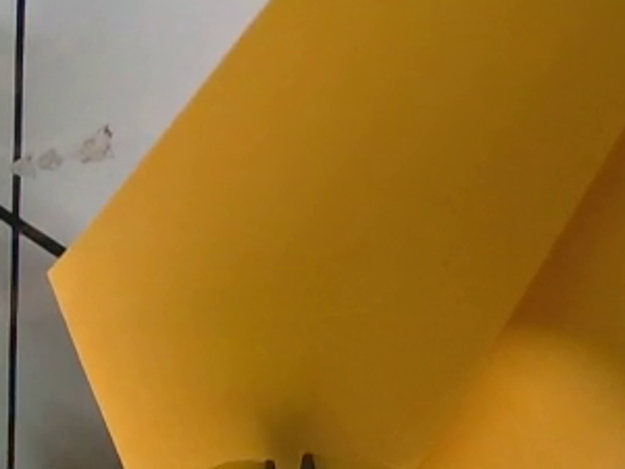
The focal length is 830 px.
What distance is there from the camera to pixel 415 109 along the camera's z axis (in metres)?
0.093

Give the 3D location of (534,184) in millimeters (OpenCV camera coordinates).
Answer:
(25, -6, 95)

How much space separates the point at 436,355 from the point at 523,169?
0.080 feet

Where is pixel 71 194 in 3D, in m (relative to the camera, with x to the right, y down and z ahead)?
(-0.056, -0.009, 0.188)

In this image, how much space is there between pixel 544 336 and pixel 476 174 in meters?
0.026

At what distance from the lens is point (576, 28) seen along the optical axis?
89 mm

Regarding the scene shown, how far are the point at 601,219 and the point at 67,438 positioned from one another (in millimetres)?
157

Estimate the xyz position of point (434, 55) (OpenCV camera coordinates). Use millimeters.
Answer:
(14, -20, 92)

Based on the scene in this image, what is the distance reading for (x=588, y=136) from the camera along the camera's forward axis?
0.093 metres

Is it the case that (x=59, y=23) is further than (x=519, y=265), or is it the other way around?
(x=59, y=23)

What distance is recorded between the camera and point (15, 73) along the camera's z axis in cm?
19.6

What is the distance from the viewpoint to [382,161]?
0.312ft

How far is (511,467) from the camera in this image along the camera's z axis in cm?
11.7

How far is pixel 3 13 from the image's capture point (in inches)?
7.73

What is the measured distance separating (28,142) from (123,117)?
42 millimetres

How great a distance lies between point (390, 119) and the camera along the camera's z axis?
94 mm

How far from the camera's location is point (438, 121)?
9.3 centimetres

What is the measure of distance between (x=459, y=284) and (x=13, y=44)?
142 millimetres

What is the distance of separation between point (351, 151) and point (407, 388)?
0.029 meters
